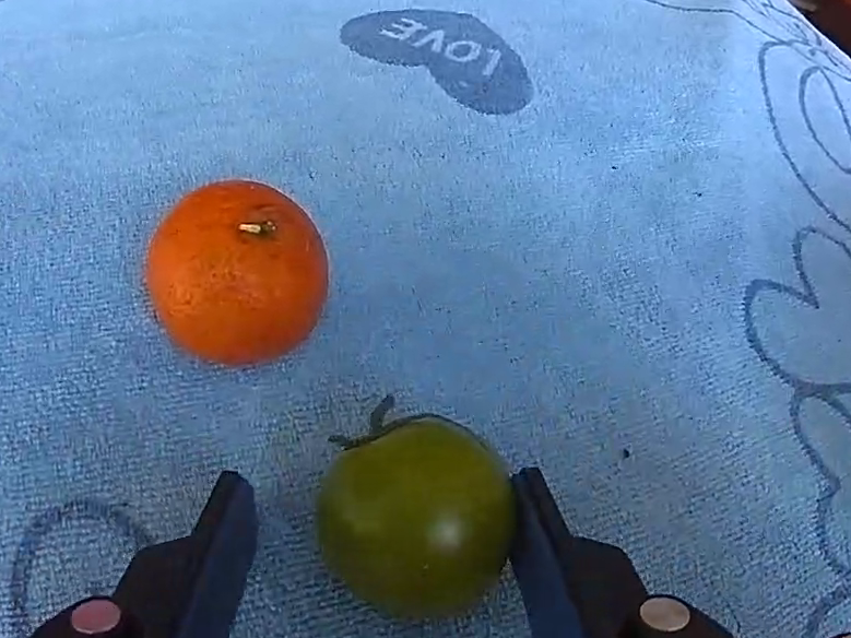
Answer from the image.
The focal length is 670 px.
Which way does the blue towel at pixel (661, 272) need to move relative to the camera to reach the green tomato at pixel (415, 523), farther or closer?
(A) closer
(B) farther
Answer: A
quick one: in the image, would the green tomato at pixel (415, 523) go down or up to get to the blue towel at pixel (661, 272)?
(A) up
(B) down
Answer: A
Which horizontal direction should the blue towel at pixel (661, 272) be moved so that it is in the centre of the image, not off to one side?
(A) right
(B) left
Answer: B
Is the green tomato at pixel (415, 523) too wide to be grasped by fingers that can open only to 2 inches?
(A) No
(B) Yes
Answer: A
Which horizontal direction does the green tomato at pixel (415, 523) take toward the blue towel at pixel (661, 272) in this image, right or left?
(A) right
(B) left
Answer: A
